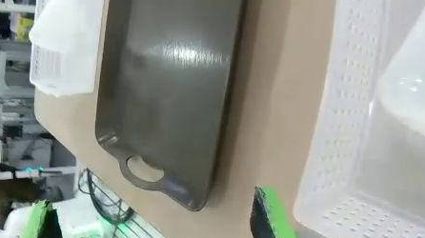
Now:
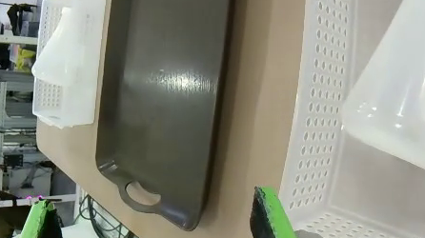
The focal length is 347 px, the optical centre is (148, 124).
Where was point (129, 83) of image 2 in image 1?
[132, 51]
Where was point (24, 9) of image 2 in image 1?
out of view
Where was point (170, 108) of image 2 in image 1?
[176, 76]
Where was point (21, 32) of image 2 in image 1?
[22, 1]
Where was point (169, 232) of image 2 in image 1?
[172, 211]
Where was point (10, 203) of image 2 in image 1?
[10, 175]
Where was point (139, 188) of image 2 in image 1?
[141, 162]
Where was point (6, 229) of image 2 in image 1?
[5, 202]
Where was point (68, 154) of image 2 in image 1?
[66, 125]
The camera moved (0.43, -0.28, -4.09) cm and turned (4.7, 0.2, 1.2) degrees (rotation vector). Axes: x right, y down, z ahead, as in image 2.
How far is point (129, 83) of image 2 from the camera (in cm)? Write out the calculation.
In image 1: (132, 51)
Lens distortion: small
Corrected for the turn = (132, 51) rotated by (-4.7, -0.2, -1.2) degrees = (130, 81)
Parallax in y = 81 - 83 = -2 px, too small to triangulate
Depth ≈ 58.8 cm
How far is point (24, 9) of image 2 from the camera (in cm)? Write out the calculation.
In image 1: out of view, so can't triangulate
Depth ≈ 409.7 cm
